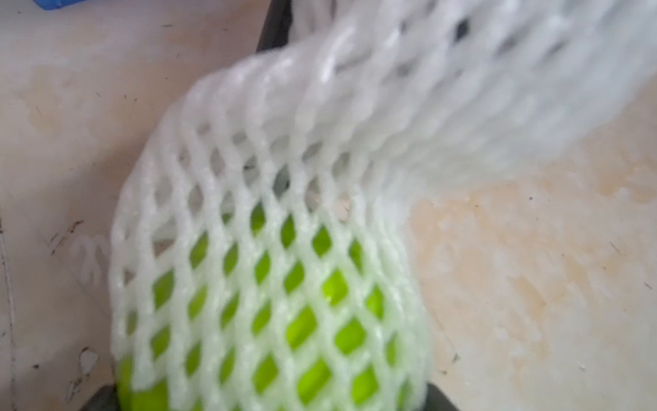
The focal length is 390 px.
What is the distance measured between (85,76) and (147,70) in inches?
1.16

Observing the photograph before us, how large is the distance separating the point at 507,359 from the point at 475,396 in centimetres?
2.4

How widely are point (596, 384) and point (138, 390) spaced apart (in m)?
0.197

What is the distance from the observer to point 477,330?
0.185 metres

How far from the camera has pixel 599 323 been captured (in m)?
0.213

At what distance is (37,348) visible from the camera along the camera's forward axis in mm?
117

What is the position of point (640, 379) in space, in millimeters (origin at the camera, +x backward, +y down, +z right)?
(-205, 72, 136)

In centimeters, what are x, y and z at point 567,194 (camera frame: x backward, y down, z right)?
(-25.5, -0.7, 13.6)

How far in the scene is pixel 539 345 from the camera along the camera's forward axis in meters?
0.193

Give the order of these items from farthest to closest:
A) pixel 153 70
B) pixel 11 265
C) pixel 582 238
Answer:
1. pixel 582 238
2. pixel 153 70
3. pixel 11 265

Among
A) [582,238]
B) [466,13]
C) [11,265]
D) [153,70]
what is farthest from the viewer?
[582,238]

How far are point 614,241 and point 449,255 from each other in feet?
0.364

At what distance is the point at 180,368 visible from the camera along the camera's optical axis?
0.069 metres

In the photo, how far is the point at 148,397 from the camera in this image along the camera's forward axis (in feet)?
0.230

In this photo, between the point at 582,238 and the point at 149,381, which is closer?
the point at 149,381

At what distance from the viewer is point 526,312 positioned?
0.657ft

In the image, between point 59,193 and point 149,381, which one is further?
point 59,193

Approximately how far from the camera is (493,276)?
20.4 cm

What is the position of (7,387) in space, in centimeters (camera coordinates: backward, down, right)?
(-10.9, 5.3, -9.9)

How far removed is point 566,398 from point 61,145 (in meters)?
0.235

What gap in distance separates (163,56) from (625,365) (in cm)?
26.2

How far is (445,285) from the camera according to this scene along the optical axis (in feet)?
0.627

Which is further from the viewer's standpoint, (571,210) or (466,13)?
(571,210)
